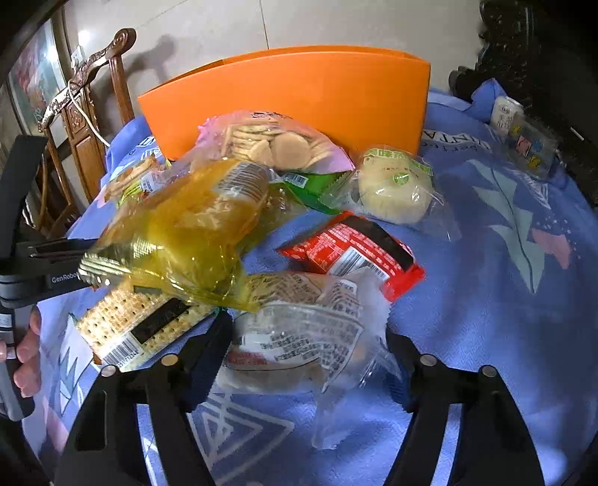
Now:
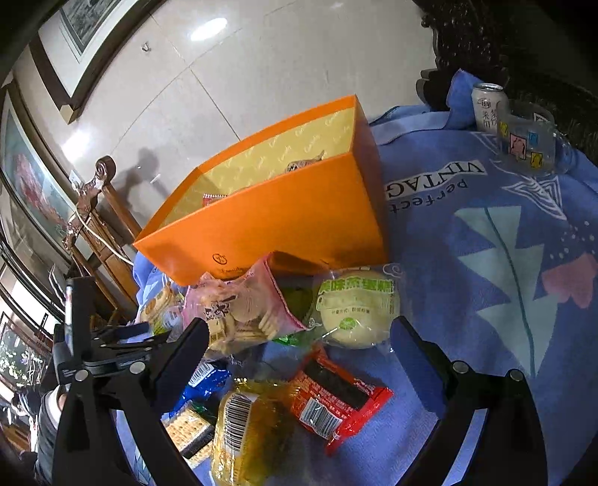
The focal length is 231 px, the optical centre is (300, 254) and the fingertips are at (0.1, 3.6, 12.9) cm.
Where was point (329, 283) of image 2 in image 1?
[375, 150]
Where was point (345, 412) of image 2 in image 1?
[393, 268]
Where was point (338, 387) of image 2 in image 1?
[385, 241]
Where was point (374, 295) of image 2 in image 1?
[418, 170]
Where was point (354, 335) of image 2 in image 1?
[402, 194]
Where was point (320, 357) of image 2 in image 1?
[356, 215]
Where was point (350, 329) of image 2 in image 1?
[401, 185]
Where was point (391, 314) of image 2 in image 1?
[432, 189]
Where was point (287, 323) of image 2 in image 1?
[337, 156]
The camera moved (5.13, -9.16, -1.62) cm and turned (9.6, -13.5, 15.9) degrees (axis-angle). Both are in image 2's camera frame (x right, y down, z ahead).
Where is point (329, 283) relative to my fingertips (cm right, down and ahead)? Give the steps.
In image 1: (375, 150)
Lens distortion: too large to triangulate
Estimated depth ~ 16.9 cm
Right of the camera = (x - centre x) * depth / focal length = (329 - 300) * 16.9 / 231 = 2.1 cm
Down from the camera = (y - centre y) * depth / focal length = (283 - 254) * 16.9 / 231 = 2.1 cm
From the fingertips = (right, down, depth) - fingertips = (2.1, 2.1, 16.9) - (0.1, 3.6, 12.9) = (2.0, -1.5, 4.0) cm
Between the fingers? no
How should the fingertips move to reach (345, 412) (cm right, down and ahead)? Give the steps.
In image 1: (393, 268)
Lens distortion: too large to triangulate
Estimated depth ~ 11.6 cm
Right of the camera ~ 2.8 cm
Down from the camera ~ 9.8 cm
From the fingertips = (right, down, depth) - fingertips = (2.8, 9.8, 11.6) - (0.1, 3.6, 12.9) = (2.7, 6.2, -1.3) cm
Between the fingers? no
